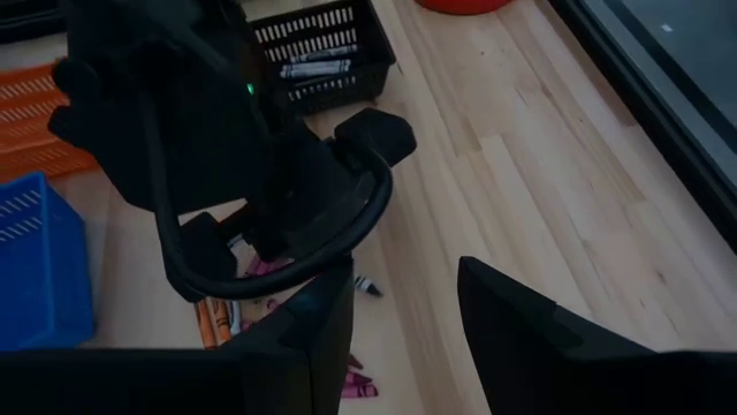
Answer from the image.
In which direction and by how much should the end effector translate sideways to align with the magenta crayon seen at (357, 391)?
About 2.1 centimetres to the left.
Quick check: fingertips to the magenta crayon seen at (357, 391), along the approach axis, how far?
That'd be 11.0 centimetres.
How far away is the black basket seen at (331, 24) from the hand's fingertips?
roughly 38.0 centimetres
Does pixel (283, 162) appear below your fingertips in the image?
No.
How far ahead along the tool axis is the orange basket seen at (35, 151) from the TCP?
The orange basket seen at (35, 151) is 24.3 centimetres ahead.
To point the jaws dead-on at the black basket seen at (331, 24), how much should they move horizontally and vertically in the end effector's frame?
To center the black basket seen at (331, 24) on the tool axis, the gripper moves 5.7 centimetres to the left and 10.1 centimetres up.
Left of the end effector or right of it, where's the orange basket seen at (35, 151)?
Left.
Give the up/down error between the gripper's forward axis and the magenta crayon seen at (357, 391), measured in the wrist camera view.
Target offset 16.3 centimetres down.
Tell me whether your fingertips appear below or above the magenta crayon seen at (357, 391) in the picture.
In the picture, the fingertips are above the magenta crayon seen at (357, 391).
